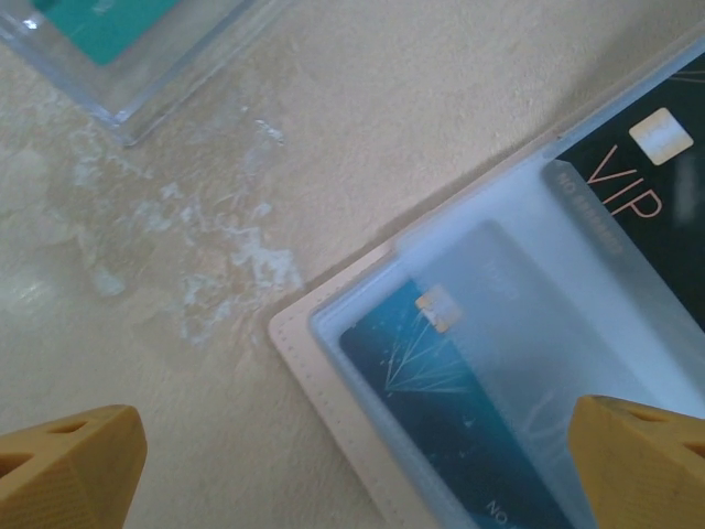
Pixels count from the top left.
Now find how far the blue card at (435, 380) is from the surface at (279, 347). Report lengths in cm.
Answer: ~4.6 cm
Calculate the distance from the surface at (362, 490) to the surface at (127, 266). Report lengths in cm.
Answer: ~9.9 cm
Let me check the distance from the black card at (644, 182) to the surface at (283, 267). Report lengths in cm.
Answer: ~10.1 cm
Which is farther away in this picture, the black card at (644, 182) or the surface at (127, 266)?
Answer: the surface at (127, 266)
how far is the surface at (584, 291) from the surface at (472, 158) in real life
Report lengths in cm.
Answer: ~4.9 cm
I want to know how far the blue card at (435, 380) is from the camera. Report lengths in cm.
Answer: ~11.8 cm
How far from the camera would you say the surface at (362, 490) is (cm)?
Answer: ~11.9 cm
